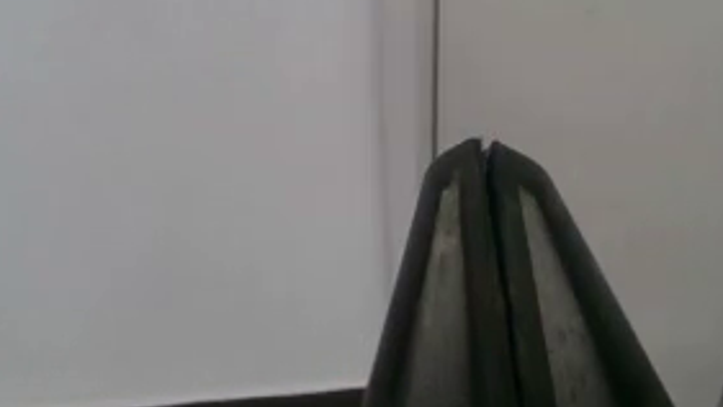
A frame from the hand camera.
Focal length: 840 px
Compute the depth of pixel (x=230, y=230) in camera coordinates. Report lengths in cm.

Somewhere near 102.4 centimetres.

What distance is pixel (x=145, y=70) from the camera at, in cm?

The camera is 88.5 centimetres from pixel (x=145, y=70).

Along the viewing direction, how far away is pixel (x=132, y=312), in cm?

Around 110.0 centimetres.

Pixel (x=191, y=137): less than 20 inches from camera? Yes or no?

no

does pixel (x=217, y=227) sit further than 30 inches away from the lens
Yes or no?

yes

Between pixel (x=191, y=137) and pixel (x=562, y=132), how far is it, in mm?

About 495 millimetres, straight-line.

